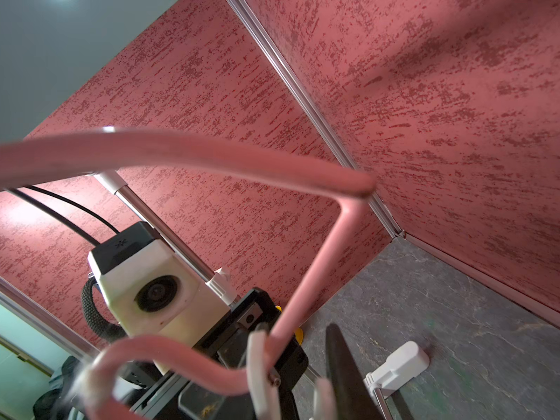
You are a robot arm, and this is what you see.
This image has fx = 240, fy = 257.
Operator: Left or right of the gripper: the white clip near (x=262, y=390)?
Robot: left
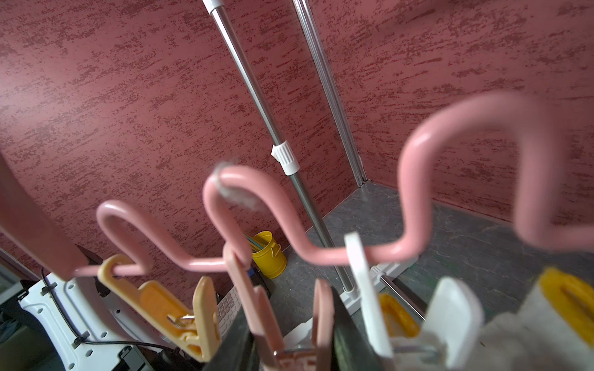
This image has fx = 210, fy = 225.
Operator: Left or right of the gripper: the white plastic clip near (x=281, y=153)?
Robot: left
